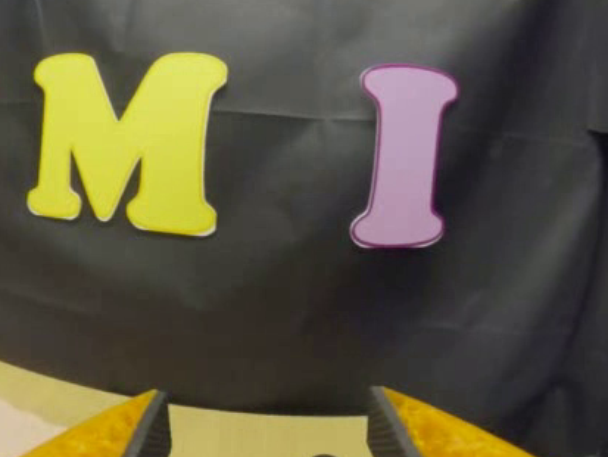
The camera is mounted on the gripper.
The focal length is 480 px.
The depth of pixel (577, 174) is 81.2 cm.
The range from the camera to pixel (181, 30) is 70.1 cm.
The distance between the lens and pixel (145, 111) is 72.0 cm.
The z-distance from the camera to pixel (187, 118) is 72.3 cm.
